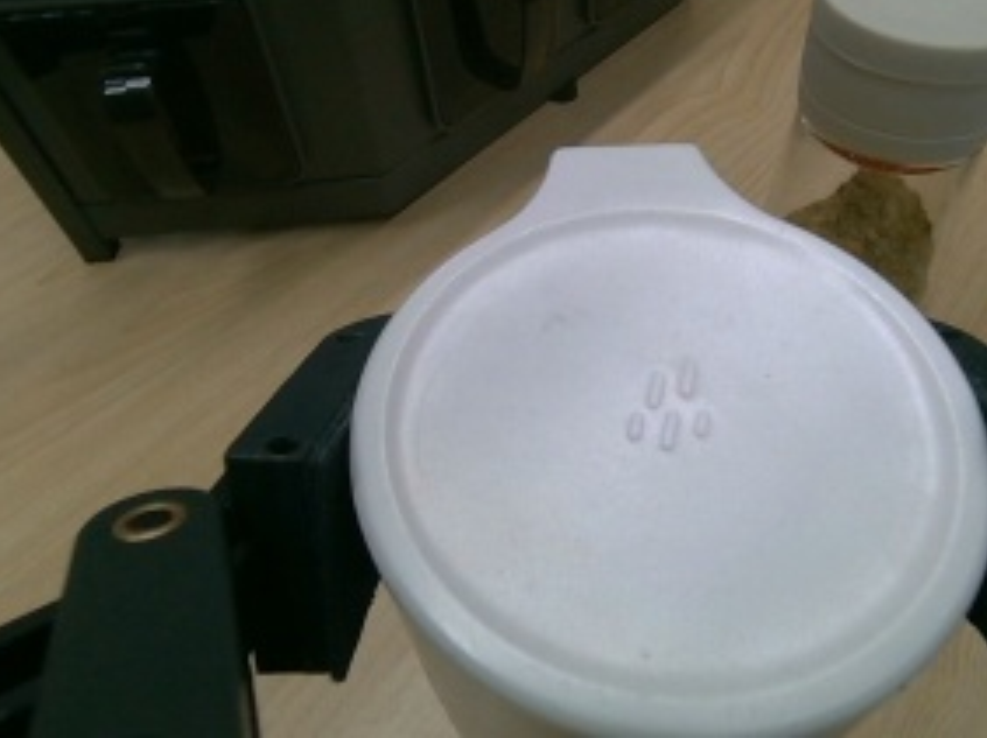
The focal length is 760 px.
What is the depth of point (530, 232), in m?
0.093
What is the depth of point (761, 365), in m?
0.082
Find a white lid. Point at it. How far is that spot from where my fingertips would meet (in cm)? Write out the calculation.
Where the fingertips would meet: pixel (625, 370), depth ~ 11.4 cm
White lid: pixel (677, 466), depth ~ 7.6 cm
Ahead = object depth - fingertip depth = 7.6 - 11.4 = -3.8 cm
Right of the fingertips ~ 0.2 cm
Down from the fingertips ~ 0.7 cm
Straight-line distance = sqrt(ahead**2 + right**2 + down**2) = sqrt((-3.8)**2 + 0.2**2 + 0.7**2) = 3.9 cm
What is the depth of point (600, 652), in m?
0.064
